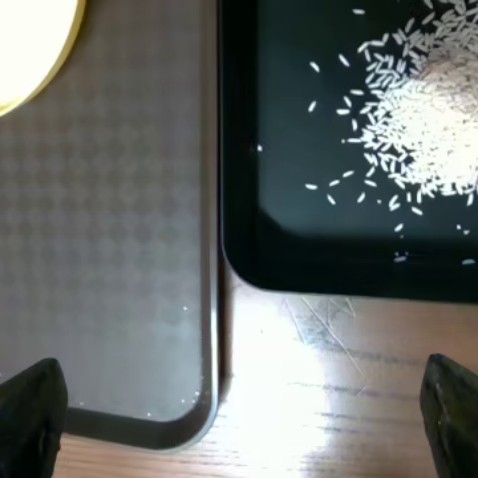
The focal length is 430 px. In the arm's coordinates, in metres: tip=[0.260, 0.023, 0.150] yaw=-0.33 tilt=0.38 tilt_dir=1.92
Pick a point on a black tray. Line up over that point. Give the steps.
Black tray: pixel (308, 246)
Going straight down, the gripper lands at: (302, 261)
Offset right in the picture ≈ 0.002 m
Offset up in the picture ≈ 0.008 m
Picture right, in the arm's axes = (cos(yaw), sin(yaw)) = (cos(-0.33), sin(-0.33)) = (0.946, -0.324)
Picture up, in the arm's axes = (-sin(yaw), cos(yaw)) = (0.324, 0.946)
Move = offset right · picture right + offset up · picture up = 0.002 · (0.946, -0.324) + 0.008 · (0.324, 0.946) = (0.004, 0.007) m
Target = tip + move = (0.260, 0.023) + (0.004, 0.007) = (0.264, 0.030) m
Length of the move = √(0.004² + 0.007²) = 0.008 m
Lined up before the move (within 0.02 m)? 0.008 < 0.02, so yes
